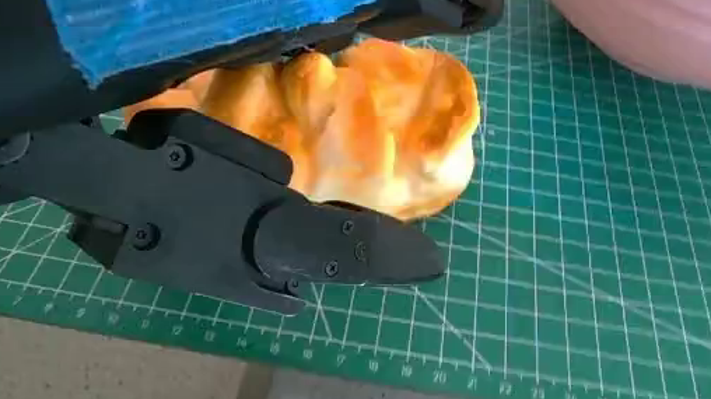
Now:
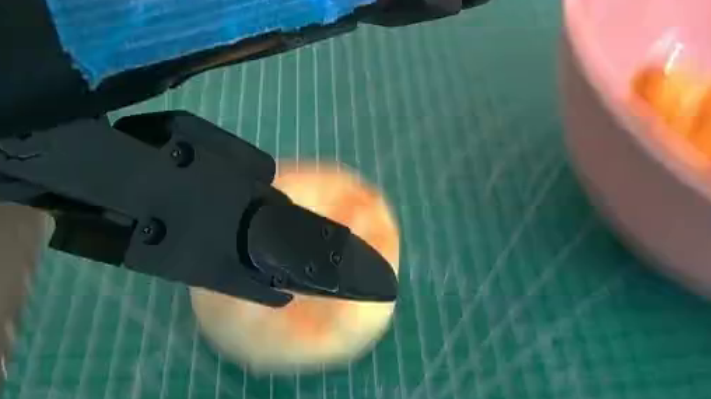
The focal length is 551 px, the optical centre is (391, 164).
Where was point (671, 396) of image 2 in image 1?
[562, 143]
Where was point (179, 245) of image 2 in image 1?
on the gripper
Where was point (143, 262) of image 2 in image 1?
on the gripper
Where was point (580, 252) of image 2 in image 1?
[521, 39]
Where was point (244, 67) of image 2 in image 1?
out of view
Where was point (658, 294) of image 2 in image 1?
[582, 81]
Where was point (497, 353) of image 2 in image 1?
hidden
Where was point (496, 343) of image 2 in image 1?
hidden
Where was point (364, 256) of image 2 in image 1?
on the gripper
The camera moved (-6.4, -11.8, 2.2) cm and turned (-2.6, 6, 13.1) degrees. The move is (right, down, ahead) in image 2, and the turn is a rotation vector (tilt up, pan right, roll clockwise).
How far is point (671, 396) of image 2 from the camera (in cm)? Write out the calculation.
Match in image 1: (562, 143)
Lens distortion: small
Corrected for the turn = (562, 143) rotated by (2.6, -6, -13.1) degrees = (490, 88)
Parallax in y = 88 - 396 = -308 px
Pixels from centre = 88 - 164 = -76 px
Depth = (focal length × move down - pixels from centre × move ahead) / parallax = (551 × (-11.8) - (-76) × 2.2) / (-308) = (-6501.8 - (-167.2)) / (-308) = -6334.6 / (-308) = 20.6 cm
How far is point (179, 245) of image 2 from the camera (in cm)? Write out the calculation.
Match in image 1: it moves with the camera, so can't triangulate
Depth by eye ≈ 8.6 cm
